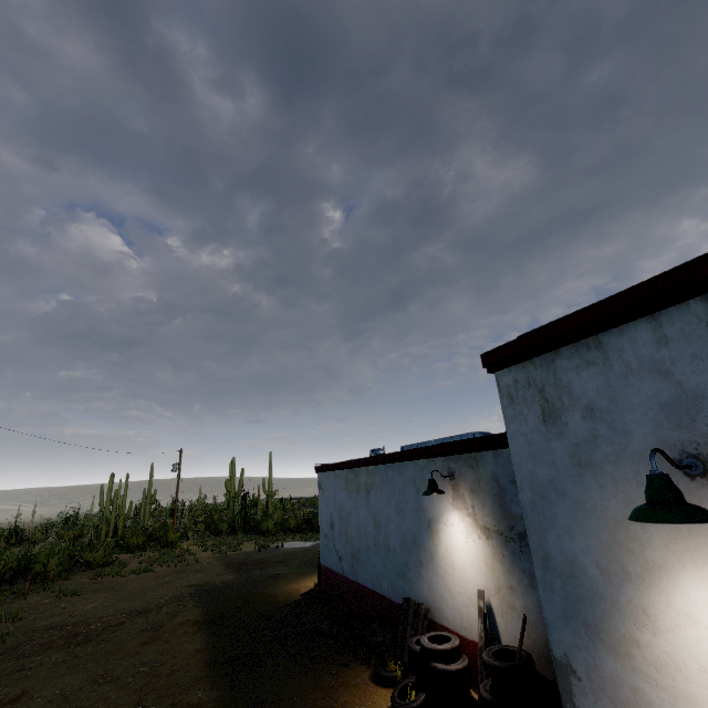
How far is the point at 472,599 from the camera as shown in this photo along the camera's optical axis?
6.41 metres

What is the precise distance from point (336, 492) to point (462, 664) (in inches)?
272

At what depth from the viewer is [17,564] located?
749 inches

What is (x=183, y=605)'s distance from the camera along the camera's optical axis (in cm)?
1227

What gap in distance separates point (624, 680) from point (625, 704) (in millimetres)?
170

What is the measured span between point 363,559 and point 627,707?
8.15m

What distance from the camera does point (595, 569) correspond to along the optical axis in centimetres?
314

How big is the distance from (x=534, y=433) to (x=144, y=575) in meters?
23.6

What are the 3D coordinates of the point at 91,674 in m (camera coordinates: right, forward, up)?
(-5.87, 7.91, -7.16)

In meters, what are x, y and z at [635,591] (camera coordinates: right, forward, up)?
(2.27, 2.86, -1.91)

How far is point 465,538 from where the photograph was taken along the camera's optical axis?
6.70m

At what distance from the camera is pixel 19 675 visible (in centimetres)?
850

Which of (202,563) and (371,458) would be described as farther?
(202,563)

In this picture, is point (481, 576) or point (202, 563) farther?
point (202, 563)

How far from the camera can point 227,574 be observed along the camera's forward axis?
57.0 ft

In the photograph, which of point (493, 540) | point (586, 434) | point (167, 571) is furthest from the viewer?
point (167, 571)

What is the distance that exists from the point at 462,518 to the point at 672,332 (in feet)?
17.1

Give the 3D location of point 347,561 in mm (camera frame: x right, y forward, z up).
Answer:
(-189, 11016, -6454)

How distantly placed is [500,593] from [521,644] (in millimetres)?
976

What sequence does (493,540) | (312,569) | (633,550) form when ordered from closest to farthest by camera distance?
(633,550), (493,540), (312,569)

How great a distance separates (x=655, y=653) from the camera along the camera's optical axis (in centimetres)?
271

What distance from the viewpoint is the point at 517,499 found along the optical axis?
18.9 feet

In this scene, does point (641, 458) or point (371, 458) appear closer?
point (641, 458)
